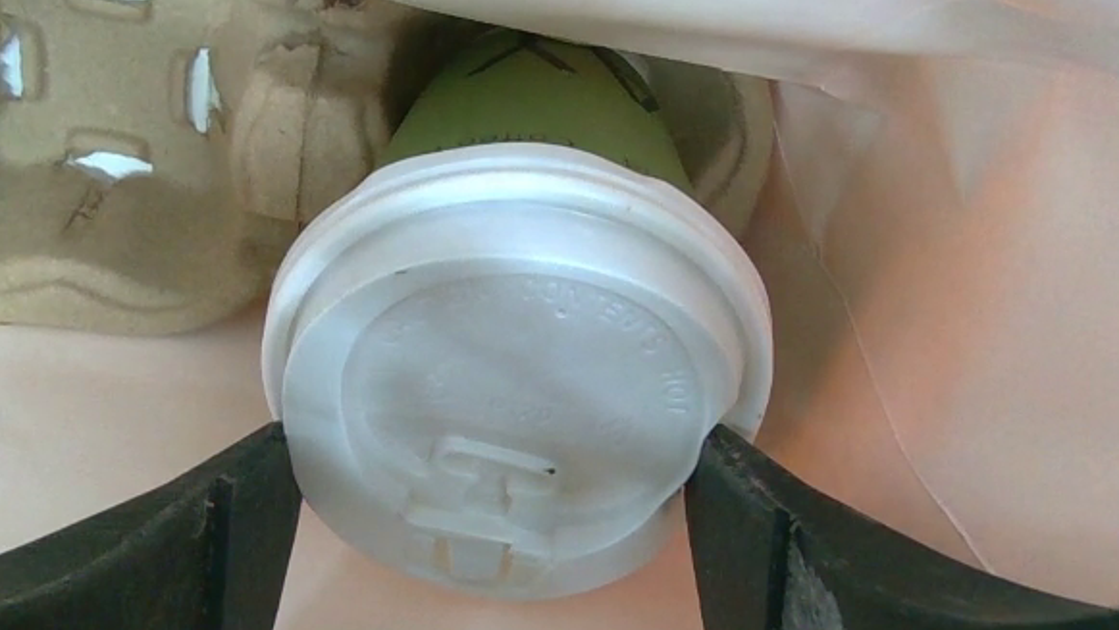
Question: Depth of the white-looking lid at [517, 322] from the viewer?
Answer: It's 0.121 m away.

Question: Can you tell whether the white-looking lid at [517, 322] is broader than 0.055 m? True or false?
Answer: true

